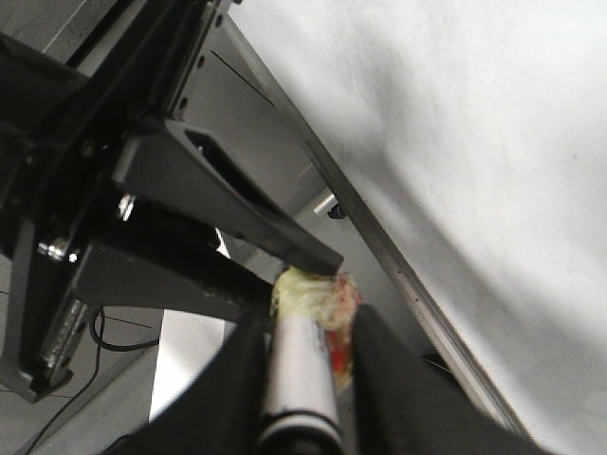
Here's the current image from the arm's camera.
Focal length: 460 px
<question>How far is it from point (533,224) over to point (495,211)? Report lengths in cm. Leave out the unit.</question>
<answer>1.8</answer>
<question>what depth is point (300,113) at
Report lengths in cm. Leave out the unit.</question>
<answer>36.0</answer>
<question>Can you tell me which is farther away, point (399,139) or point (522,182)?</question>
<answer>point (399,139)</answer>
<question>I'd like to know which is nearer the camera: point (495,211) or point (377,105).</question>
<answer>point (495,211)</answer>
<question>For this image, determine the depth of point (507,192). Report lengths in cm. Leave out the unit.</question>
<answer>17.2</answer>
<question>is the camera less than 7 cm away from point (533,224)</question>
<answer>no</answer>
<question>How much is the distance from point (300,113) to point (507,192)? Report lengths in cm. Leave out the unit.</question>
<answer>21.6</answer>
